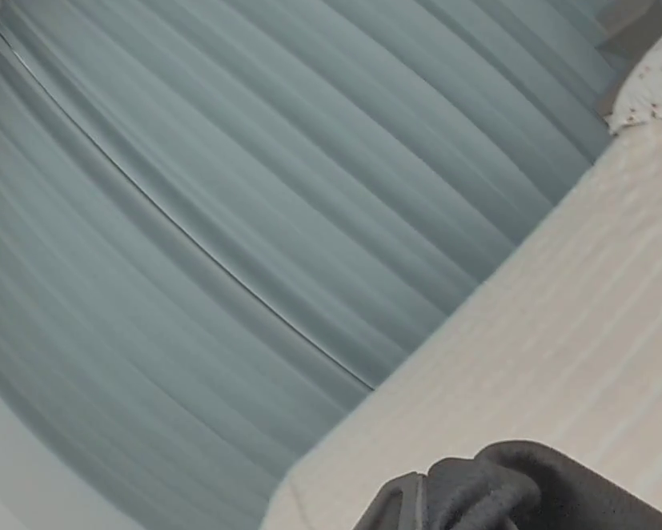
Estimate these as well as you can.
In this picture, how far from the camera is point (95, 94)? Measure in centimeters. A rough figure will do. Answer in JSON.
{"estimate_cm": 156}
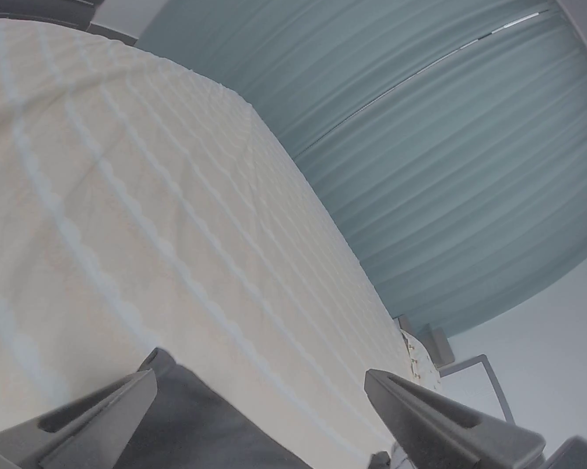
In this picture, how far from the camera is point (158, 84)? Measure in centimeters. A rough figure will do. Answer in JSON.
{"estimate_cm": 38}
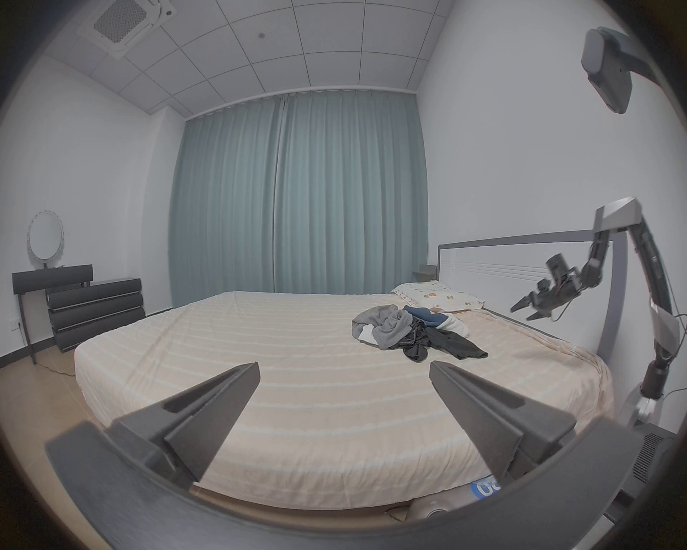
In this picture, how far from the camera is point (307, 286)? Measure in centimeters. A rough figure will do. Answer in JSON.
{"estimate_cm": 198}
